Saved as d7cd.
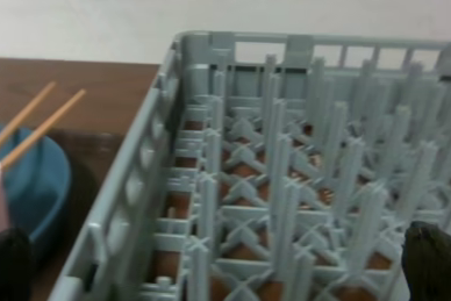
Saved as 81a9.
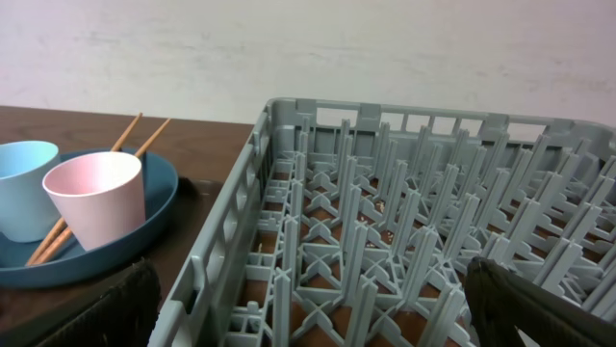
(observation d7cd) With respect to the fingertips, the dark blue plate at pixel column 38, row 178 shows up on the left side of the frame.
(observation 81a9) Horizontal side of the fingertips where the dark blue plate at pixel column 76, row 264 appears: left
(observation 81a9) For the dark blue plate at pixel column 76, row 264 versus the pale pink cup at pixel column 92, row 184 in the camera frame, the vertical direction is down.
